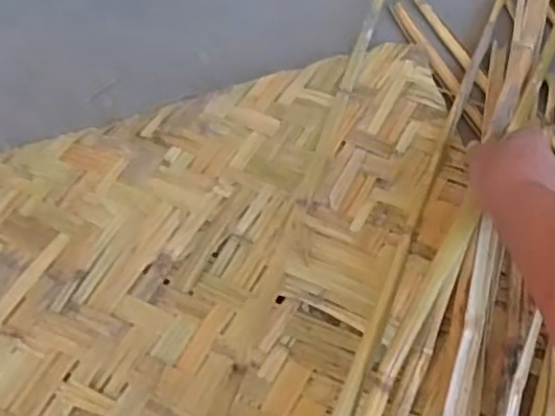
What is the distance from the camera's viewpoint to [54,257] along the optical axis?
0.642 metres

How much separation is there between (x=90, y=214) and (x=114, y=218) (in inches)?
0.90

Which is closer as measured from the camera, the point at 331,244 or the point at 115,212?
the point at 331,244

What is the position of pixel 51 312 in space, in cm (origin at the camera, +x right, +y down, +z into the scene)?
(-18.5, 9.0, 62.0)

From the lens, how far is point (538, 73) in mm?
612

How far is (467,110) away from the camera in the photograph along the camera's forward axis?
636 mm

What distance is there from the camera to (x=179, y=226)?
0.633m

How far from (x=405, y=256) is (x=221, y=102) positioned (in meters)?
0.259

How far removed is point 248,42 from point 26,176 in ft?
0.851

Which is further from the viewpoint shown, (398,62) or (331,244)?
(398,62)

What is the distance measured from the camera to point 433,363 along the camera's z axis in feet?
1.685

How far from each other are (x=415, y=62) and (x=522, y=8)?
5.46 inches

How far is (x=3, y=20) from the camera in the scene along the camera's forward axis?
0.830 meters

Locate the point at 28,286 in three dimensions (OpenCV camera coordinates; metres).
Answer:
(-0.207, 0.069, 0.633)

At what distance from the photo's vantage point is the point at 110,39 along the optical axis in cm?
78.1

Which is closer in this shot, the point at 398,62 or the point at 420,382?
the point at 420,382

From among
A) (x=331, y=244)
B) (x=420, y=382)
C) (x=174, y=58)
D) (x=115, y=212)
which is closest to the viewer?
(x=420, y=382)

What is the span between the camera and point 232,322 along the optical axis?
22.98 inches

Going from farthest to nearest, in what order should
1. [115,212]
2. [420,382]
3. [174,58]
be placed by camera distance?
[174,58]
[115,212]
[420,382]

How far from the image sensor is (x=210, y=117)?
0.682m

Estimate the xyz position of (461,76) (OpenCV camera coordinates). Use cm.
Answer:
(19.5, -13.9, 66.2)

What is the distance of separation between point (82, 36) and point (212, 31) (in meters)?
0.142

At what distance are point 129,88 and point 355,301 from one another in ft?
1.167
